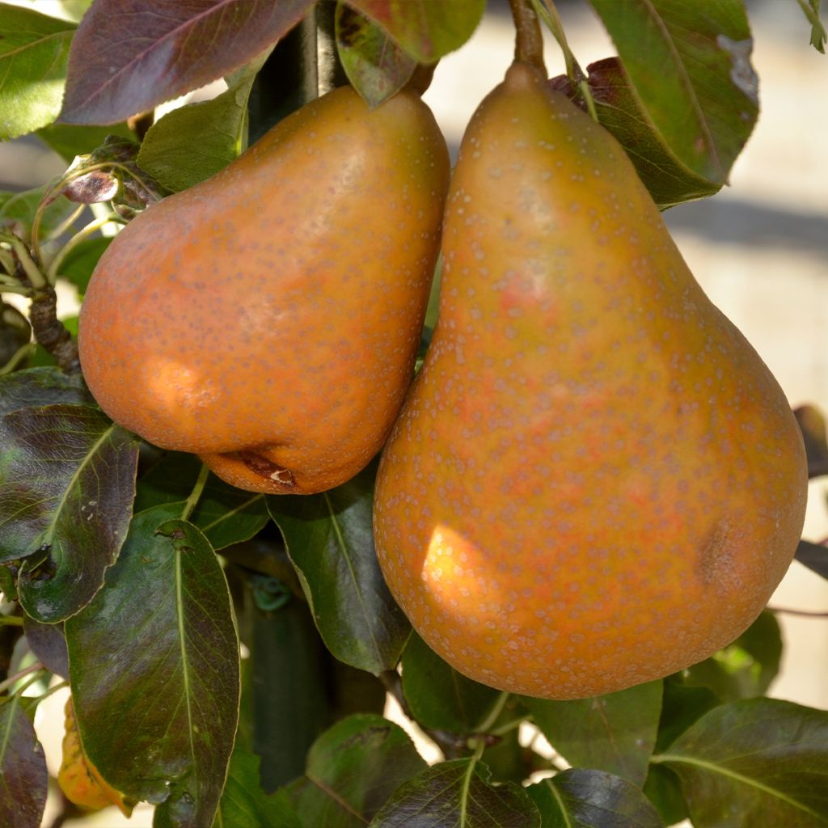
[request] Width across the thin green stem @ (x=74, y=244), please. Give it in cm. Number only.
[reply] 0.2
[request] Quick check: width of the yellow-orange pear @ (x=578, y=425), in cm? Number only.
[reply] 6.7
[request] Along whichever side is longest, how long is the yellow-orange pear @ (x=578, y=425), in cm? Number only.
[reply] 10.4
